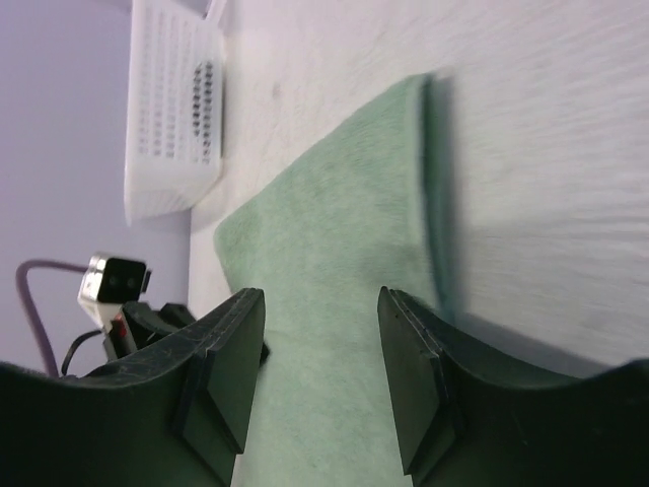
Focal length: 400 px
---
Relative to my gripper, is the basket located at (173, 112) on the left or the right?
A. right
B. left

B

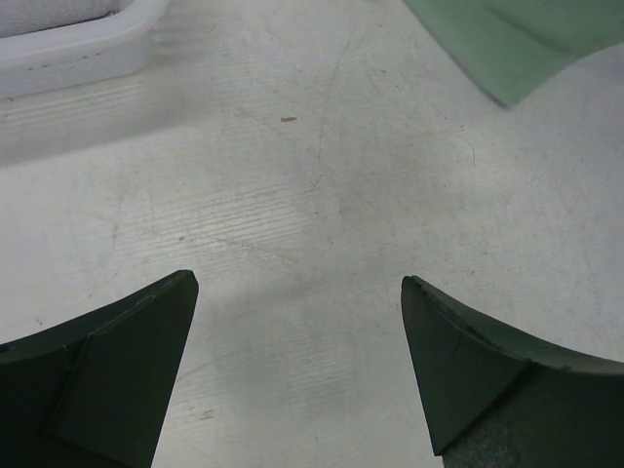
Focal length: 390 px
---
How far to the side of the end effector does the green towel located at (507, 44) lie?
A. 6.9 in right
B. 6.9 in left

A

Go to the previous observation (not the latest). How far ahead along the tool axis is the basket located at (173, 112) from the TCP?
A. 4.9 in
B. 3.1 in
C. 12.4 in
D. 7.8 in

C

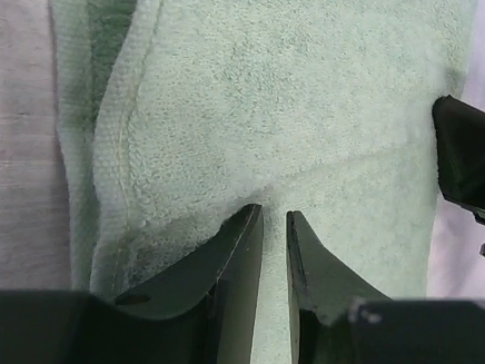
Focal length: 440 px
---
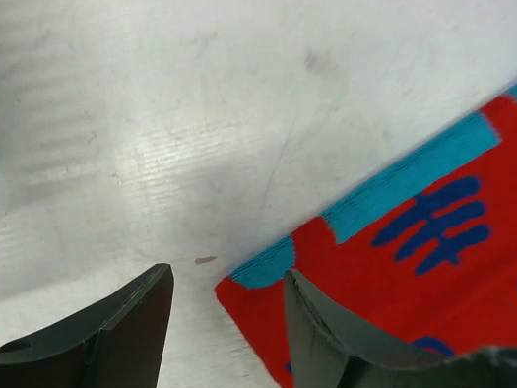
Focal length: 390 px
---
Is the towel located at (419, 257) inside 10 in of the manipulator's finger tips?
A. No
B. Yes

B

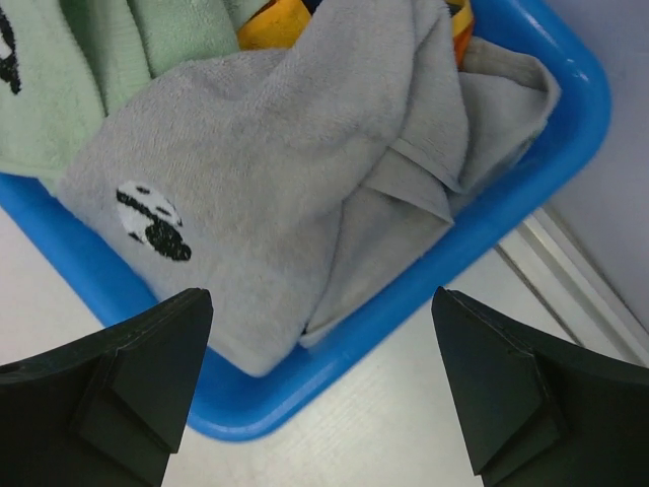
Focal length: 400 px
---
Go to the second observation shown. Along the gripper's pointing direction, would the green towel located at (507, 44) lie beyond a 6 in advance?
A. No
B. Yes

B

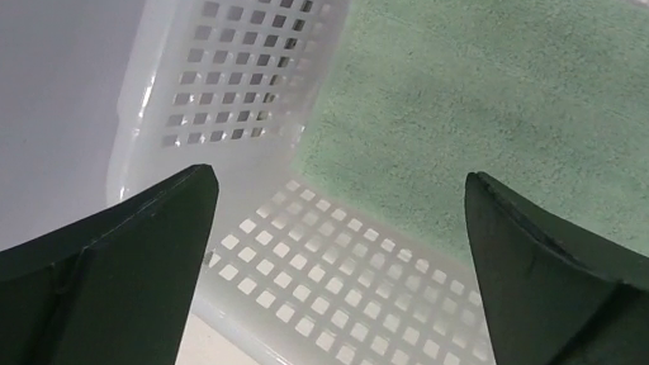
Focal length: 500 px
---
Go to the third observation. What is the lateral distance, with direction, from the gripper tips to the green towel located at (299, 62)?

0.4 in right

